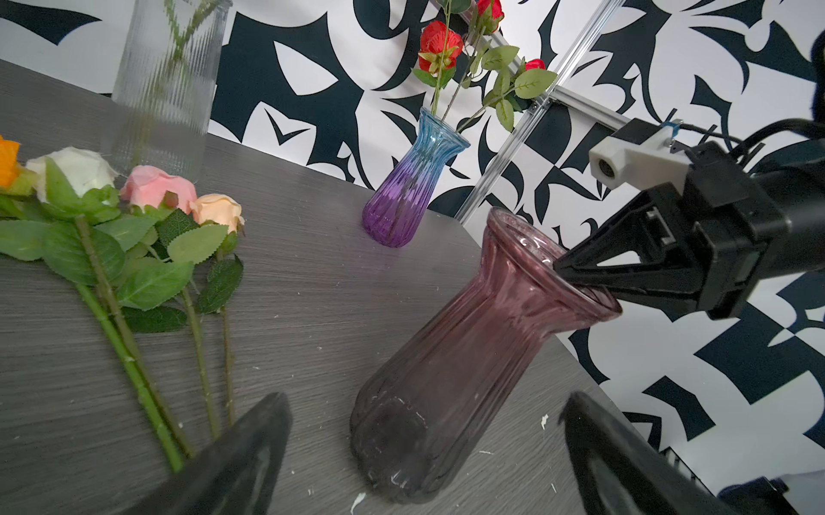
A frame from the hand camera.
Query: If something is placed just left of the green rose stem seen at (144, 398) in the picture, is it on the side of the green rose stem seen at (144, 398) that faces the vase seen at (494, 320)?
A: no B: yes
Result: A
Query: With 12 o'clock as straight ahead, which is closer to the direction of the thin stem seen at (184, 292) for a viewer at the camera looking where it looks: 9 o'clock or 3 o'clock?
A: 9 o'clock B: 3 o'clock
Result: A
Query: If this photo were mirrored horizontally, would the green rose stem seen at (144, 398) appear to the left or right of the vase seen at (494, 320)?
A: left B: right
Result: B
